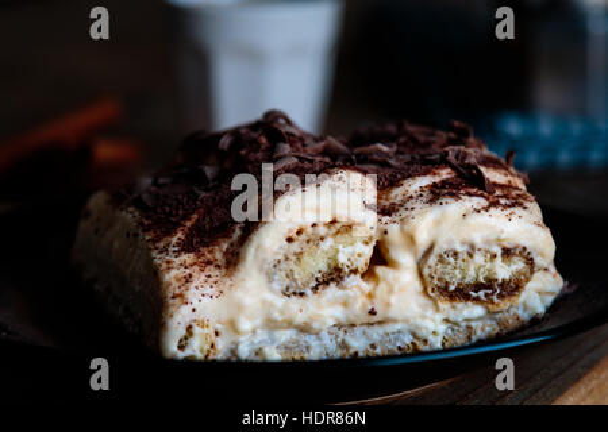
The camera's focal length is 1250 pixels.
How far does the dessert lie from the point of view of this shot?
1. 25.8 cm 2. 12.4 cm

1

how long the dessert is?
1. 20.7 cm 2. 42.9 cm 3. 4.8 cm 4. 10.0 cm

4

